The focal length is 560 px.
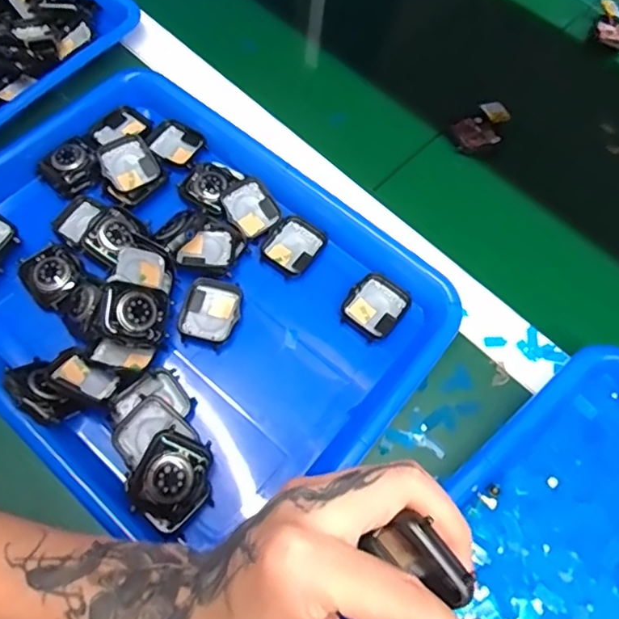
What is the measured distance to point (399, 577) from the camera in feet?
0.697

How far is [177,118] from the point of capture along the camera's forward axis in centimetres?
44.2

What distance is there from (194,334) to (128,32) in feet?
0.954

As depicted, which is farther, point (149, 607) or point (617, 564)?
point (617, 564)

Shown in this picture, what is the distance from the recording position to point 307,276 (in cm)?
40.0

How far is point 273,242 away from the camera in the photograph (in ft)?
1.335

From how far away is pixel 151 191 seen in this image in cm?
41.4

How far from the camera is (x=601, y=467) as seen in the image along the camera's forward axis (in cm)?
36.7

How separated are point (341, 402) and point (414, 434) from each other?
0.168 ft

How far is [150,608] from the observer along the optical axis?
24.3 cm

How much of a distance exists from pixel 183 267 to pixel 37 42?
0.814ft

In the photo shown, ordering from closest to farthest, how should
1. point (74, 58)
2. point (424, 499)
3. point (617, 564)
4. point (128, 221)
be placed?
point (424, 499)
point (617, 564)
point (128, 221)
point (74, 58)

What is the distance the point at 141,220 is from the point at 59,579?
0.235 meters

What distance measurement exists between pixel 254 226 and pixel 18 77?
9.86 inches

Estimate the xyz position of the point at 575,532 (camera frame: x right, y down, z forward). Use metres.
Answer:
(0.154, 0.127, 0.348)

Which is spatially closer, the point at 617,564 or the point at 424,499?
the point at 424,499

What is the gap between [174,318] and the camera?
1.234 feet

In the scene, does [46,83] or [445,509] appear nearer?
[445,509]

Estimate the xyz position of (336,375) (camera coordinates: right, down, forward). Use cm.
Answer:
(1.7, 4.2, 37.7)

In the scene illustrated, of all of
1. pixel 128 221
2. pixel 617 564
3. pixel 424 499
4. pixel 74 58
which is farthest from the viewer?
pixel 74 58

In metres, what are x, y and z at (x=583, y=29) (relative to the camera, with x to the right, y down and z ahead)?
(0.275, -0.282, 0.544)

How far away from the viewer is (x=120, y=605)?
247 millimetres

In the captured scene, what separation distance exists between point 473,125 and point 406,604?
379 mm
